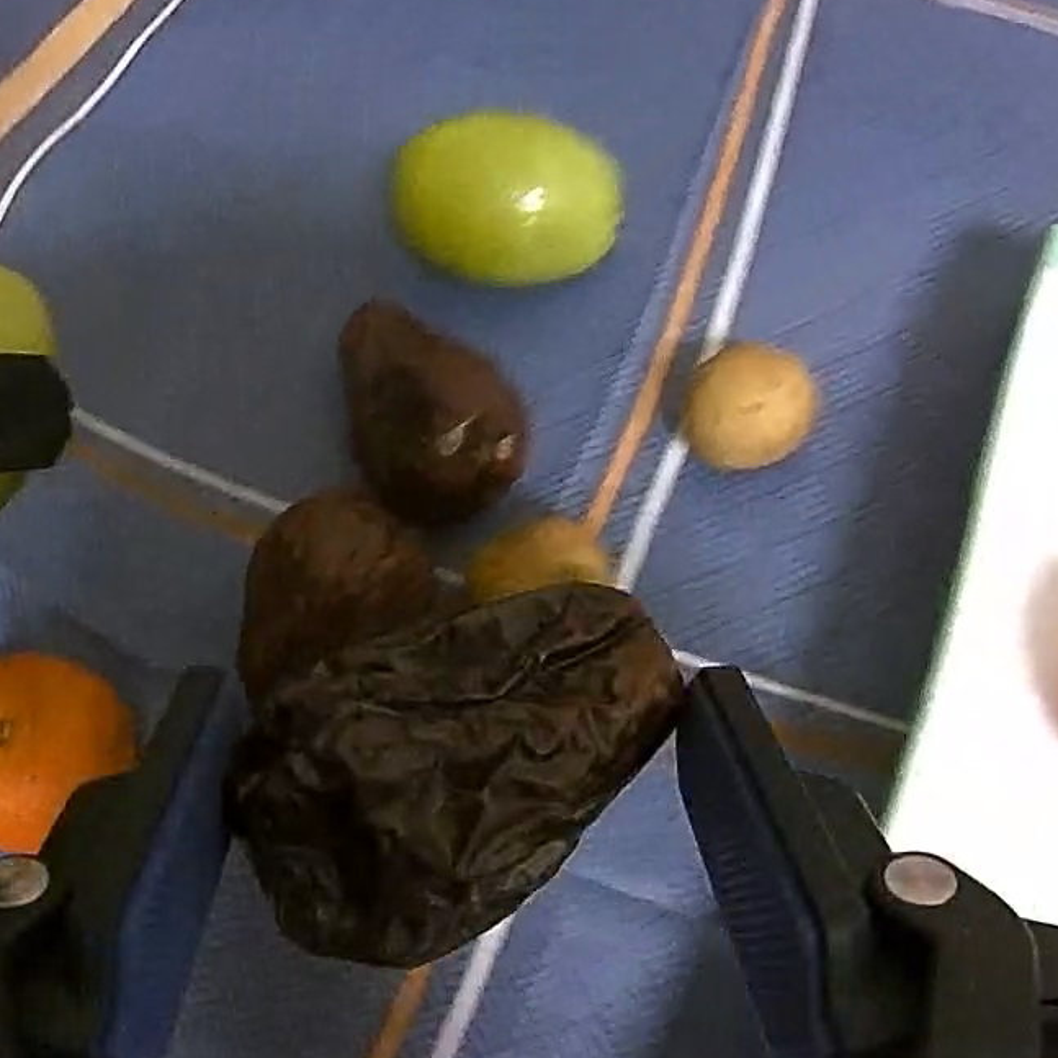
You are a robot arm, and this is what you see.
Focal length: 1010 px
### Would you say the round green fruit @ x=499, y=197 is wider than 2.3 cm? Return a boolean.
True

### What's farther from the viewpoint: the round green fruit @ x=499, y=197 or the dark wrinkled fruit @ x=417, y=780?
Farther: the round green fruit

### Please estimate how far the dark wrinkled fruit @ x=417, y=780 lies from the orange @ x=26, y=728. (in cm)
It comes to 9.5 cm.

